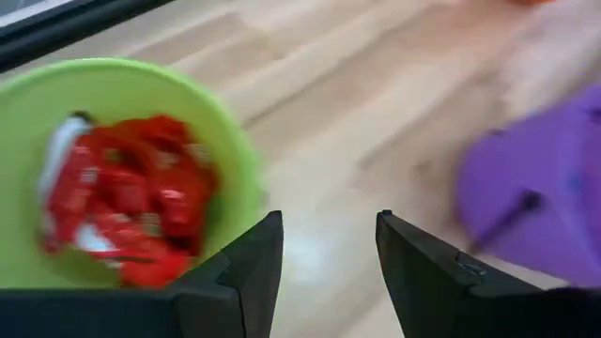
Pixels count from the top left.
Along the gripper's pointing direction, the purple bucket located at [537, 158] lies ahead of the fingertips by 5 inches.
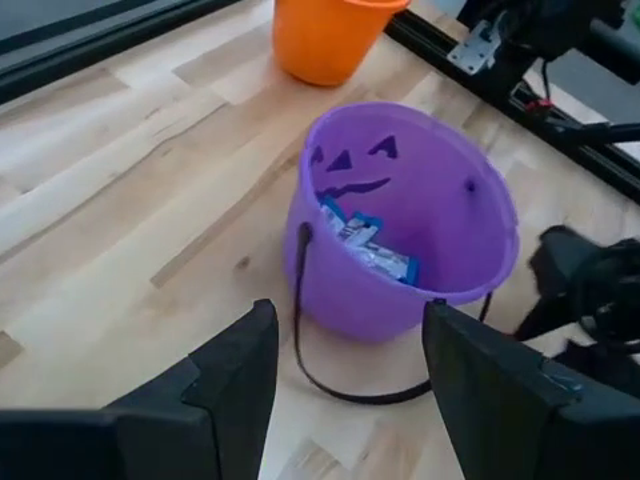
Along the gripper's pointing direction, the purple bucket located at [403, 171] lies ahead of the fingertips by 12 inches.
